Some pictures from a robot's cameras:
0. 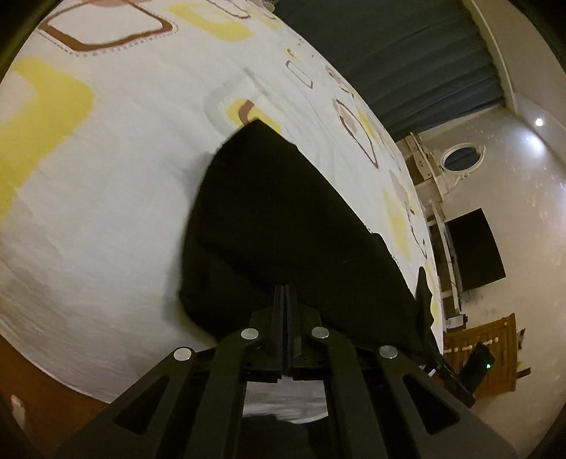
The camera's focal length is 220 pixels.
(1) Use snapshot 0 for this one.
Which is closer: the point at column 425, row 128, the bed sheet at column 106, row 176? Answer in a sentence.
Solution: Out of the point at column 425, row 128 and the bed sheet at column 106, row 176, closest to the camera is the bed sheet at column 106, row 176.
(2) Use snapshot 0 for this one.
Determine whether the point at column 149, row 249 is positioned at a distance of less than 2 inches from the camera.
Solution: Nope.
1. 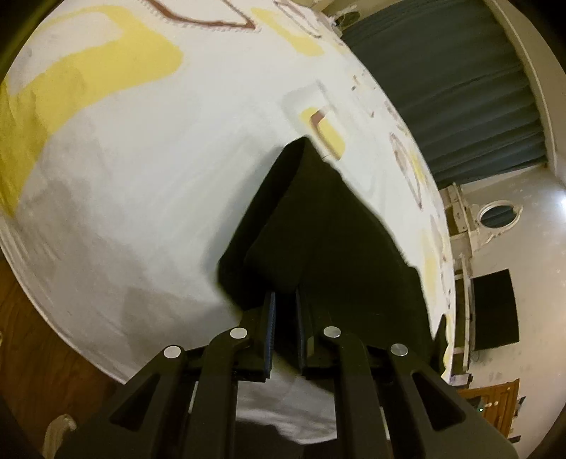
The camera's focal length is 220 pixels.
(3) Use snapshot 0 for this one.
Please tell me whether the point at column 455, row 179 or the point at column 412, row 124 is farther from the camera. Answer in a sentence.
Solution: Ranking the point at column 455, row 179 and the point at column 412, row 124 by depth, the farther comes out as the point at column 412, row 124.
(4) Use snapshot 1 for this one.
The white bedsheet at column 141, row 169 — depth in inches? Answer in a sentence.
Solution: From where the picture was taken, the white bedsheet at column 141, row 169 is about 4.0 inches away.
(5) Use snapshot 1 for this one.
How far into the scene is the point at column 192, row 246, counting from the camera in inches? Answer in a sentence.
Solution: The depth of the point at column 192, row 246 is 4.5 inches.
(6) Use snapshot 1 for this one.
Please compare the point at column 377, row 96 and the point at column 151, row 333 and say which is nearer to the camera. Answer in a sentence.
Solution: When the point at column 377, row 96 and the point at column 151, row 333 are compared by distance to the camera, the closer is the point at column 151, row 333.
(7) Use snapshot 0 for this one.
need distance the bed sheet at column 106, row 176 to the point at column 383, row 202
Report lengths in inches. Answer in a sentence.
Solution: In the real scene, the bed sheet at column 106, row 176 and the point at column 383, row 202 are separated by 23.2 inches, point to point.
